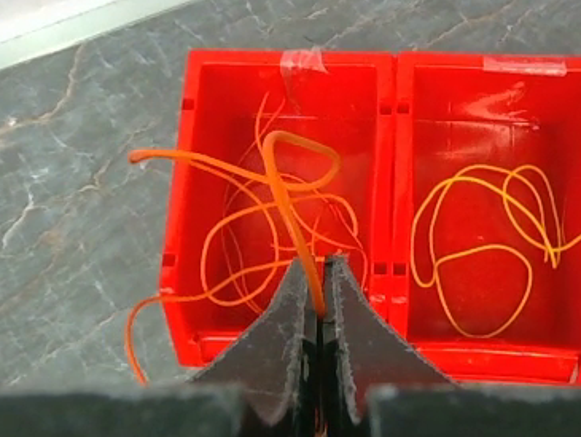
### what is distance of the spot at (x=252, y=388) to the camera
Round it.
8 cm from the camera.

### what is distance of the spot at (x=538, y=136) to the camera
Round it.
40 cm from the camera.

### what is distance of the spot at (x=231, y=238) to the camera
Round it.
41 cm from the camera.

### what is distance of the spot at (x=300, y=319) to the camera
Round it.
10 cm from the camera.

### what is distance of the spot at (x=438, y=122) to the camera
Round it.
40 cm from the camera.

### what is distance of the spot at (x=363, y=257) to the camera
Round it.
40 cm from the camera.

